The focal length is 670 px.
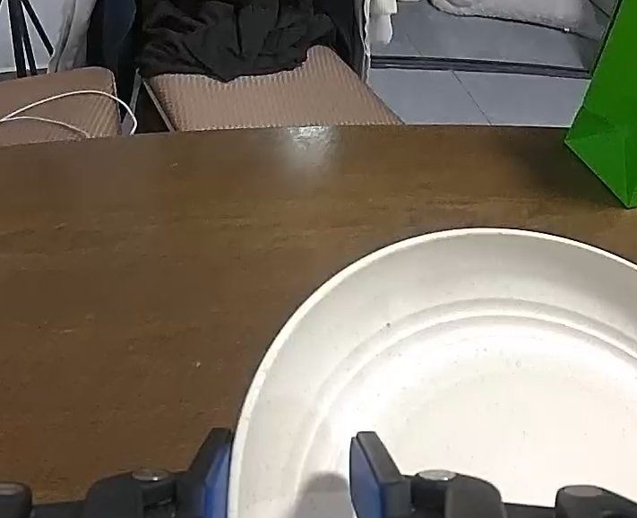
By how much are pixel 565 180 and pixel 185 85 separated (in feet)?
2.32

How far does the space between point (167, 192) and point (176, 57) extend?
68.9cm

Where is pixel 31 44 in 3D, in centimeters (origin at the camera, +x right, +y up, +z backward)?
(-72.3, 55.2, -153.6)

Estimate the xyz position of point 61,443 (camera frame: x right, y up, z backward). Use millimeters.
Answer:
(-150, -107, -362)

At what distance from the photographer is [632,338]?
0.22 meters

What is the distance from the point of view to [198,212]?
20.14 inches

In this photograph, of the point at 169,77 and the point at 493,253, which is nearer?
the point at 493,253

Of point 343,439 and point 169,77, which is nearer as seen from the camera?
point 343,439

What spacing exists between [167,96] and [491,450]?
100.7cm

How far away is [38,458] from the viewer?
352 millimetres

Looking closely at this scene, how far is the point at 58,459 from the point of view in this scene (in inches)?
13.96

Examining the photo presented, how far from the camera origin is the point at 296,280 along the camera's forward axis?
1.563ft

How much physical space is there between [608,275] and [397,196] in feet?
1.12

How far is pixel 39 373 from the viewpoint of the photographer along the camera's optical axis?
0.39 meters

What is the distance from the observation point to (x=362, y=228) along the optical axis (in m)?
0.53

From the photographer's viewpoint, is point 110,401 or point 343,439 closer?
point 343,439

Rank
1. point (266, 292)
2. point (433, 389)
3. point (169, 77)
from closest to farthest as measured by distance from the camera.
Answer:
point (433, 389) < point (266, 292) < point (169, 77)

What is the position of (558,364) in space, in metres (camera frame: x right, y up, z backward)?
(0.082, -0.035, -0.216)

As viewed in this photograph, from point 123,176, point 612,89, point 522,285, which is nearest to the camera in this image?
point 522,285

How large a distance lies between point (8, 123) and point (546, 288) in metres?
1.01

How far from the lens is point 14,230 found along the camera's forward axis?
0.47 m

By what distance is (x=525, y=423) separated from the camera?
0.661 ft

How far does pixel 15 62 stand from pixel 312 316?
168.0 centimetres
